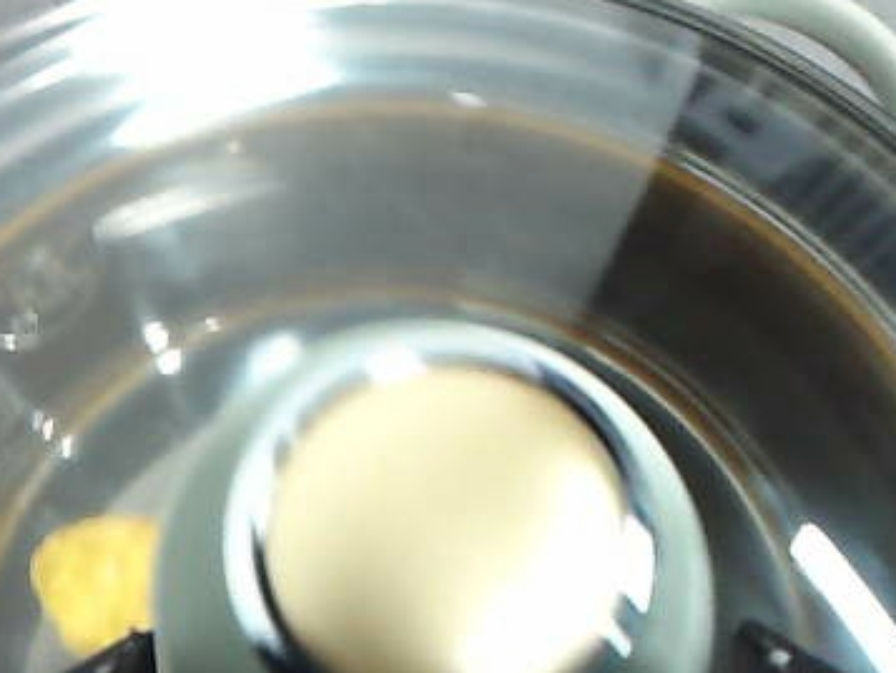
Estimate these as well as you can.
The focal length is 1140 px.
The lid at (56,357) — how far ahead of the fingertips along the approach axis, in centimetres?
9.3 cm.
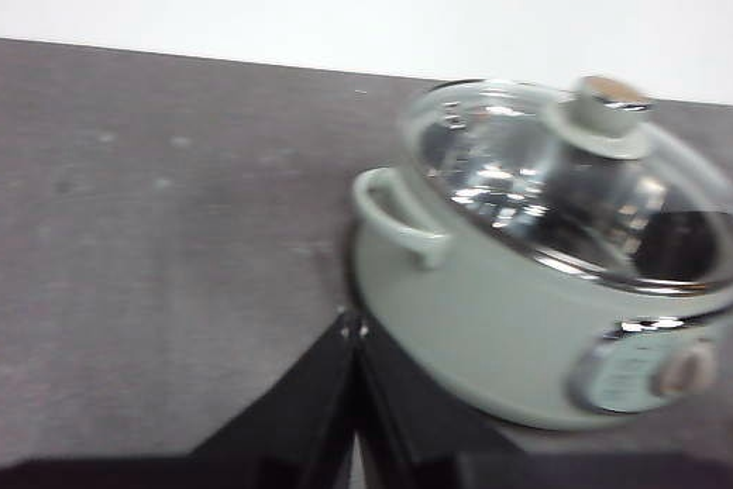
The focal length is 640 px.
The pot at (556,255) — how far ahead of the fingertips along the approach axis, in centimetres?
18.7 cm.
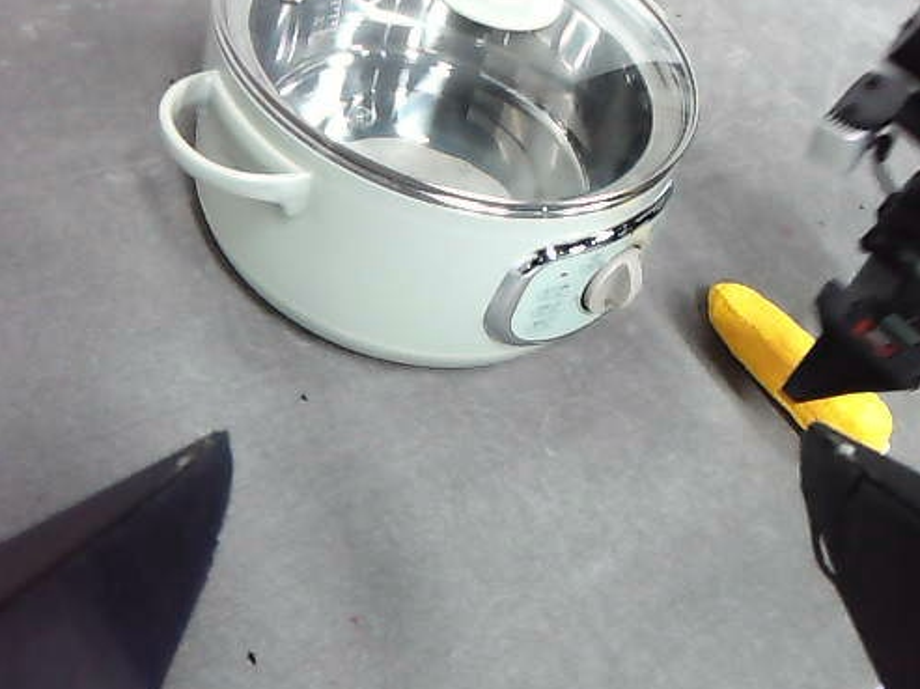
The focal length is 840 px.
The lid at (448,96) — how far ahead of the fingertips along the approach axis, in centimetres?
40.5 cm.
